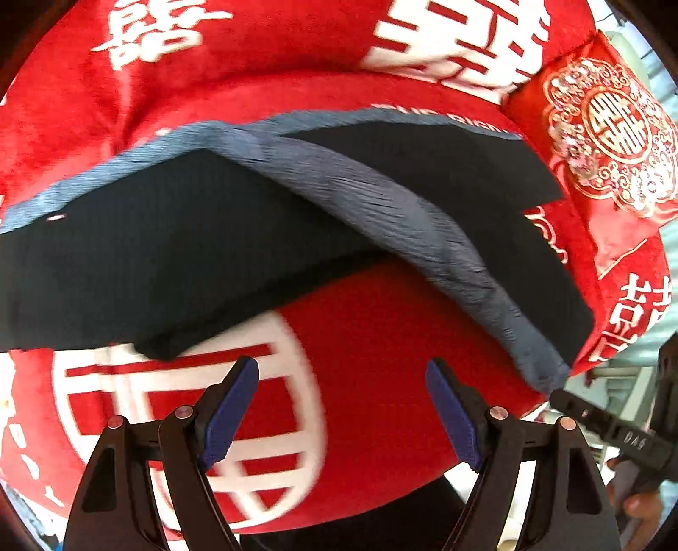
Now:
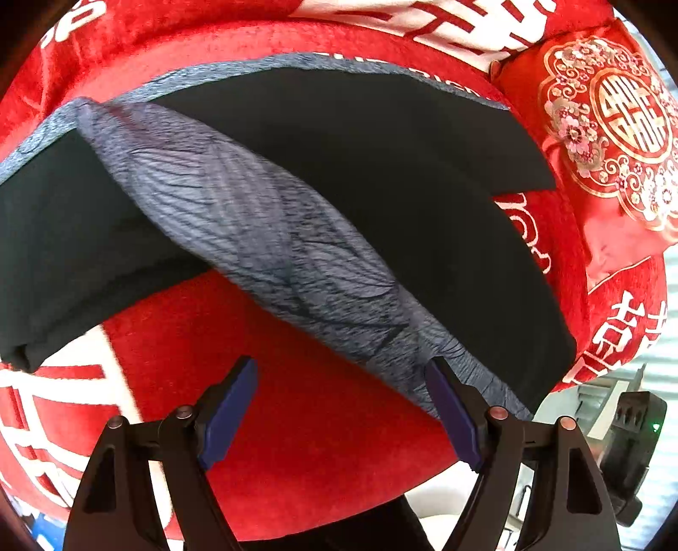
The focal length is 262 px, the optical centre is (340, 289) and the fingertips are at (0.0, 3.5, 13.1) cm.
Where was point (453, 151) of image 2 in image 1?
[493, 183]
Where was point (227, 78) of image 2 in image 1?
[338, 126]
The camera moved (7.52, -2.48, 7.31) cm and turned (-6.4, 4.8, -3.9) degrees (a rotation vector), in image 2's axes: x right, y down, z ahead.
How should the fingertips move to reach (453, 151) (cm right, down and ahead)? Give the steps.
Match in image 1: (493, 183)
Lens distortion: too large to triangulate
Estimated depth ~ 18.0 cm
Right of the camera ~ 9.4 cm
Down from the camera ~ -11.3 cm
Offset = (right, down, depth) - fingertips = (9.4, -11.3, 18.0) - (0.0, 3.5, 13.1) = (9.4, -14.8, 4.9) cm
Between the fingers? no
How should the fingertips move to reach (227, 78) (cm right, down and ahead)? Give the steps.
Match in image 1: (338, 126)
Lens distortion: too large to triangulate
Estimated depth ~ 13.3 cm
Right of the camera ~ -8.3 cm
Down from the camera ~ -15.6 cm
Offset = (right, down, depth) - fingertips = (-8.3, -15.6, 13.3) - (0.0, 3.5, 13.1) = (-8.3, -19.1, 0.2) cm
Between the fingers? no
